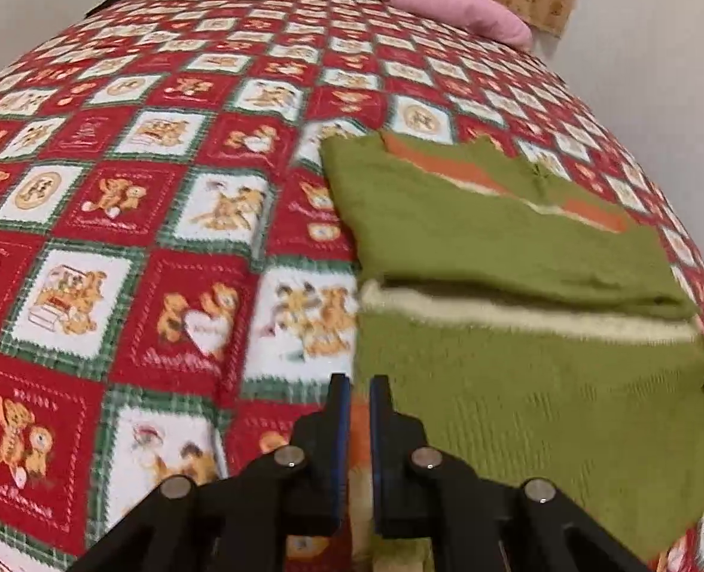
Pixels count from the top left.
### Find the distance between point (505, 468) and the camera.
~15.2 cm.

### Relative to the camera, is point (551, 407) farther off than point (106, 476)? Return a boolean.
True

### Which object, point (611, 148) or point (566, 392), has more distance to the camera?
Point (611, 148).

